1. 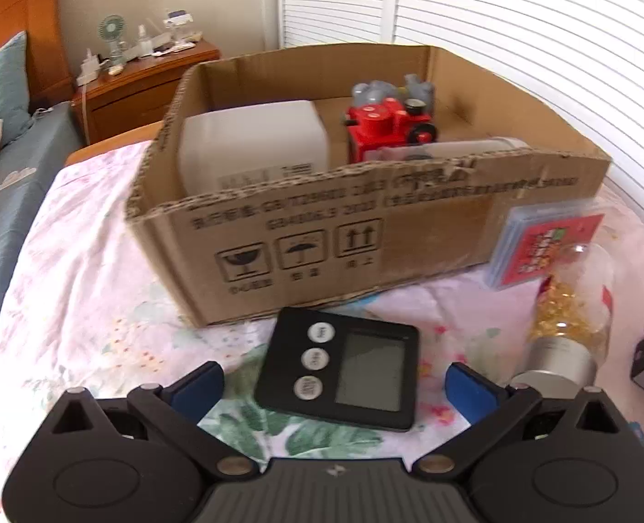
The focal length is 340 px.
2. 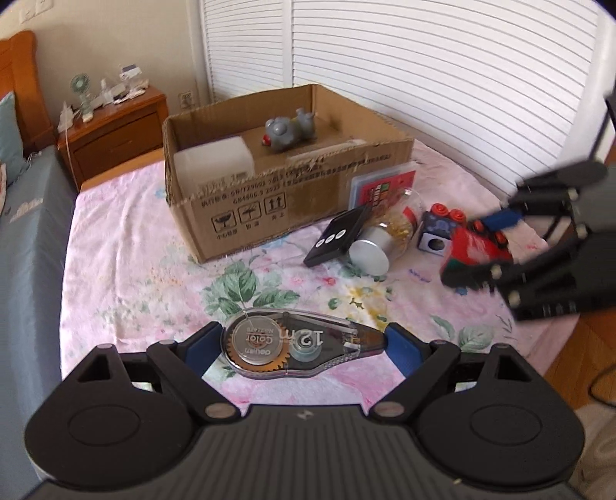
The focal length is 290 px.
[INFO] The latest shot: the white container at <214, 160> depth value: 28.2 centimeters.
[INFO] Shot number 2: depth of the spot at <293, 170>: 23.8 centimeters.
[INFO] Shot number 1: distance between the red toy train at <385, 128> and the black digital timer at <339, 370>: 13.2 centimeters.
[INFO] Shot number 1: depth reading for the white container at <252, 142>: 17.8 centimeters.
